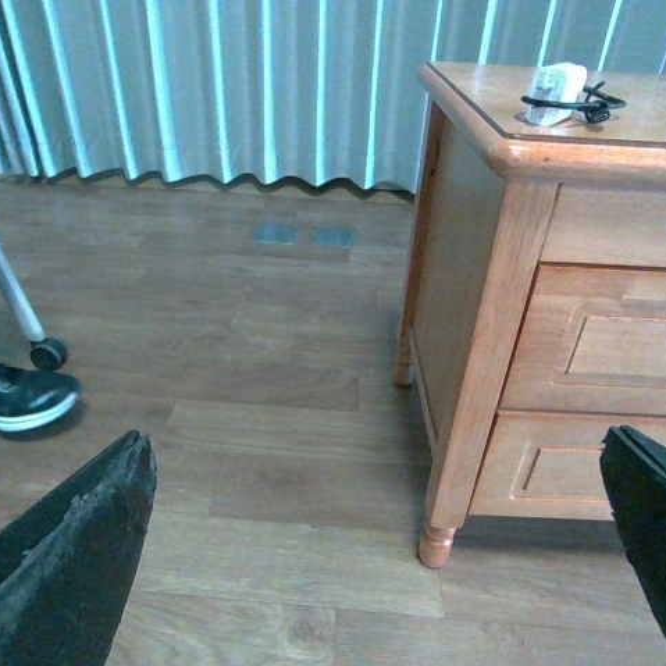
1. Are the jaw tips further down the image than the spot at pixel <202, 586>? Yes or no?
no
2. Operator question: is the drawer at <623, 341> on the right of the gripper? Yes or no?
yes
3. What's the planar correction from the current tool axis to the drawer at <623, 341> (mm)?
right by 249; down by 168
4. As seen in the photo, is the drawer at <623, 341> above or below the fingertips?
above
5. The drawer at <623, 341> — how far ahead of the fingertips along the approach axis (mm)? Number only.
327
